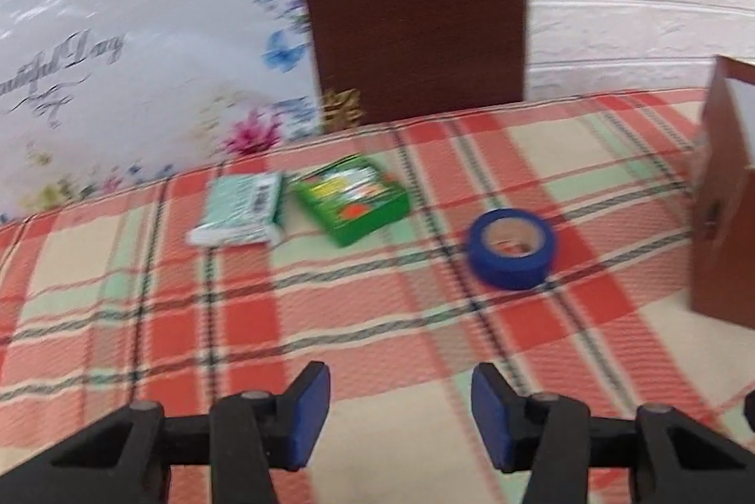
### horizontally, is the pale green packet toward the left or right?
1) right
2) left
2) left

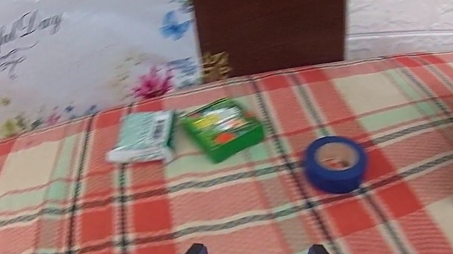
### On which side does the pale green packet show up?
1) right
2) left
2) left

